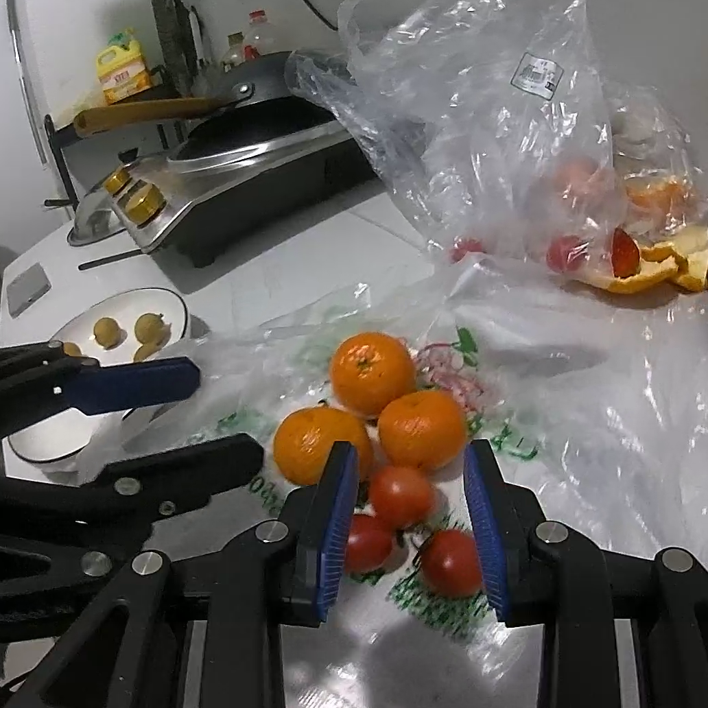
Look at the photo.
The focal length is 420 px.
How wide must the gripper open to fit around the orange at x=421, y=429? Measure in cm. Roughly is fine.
4 centimeters
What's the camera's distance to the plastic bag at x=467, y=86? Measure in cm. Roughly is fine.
26 centimeters
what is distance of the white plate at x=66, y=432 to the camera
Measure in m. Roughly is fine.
0.22 meters
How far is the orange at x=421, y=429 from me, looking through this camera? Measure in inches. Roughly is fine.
7 inches
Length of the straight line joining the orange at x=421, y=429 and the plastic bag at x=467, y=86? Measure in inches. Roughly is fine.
9 inches
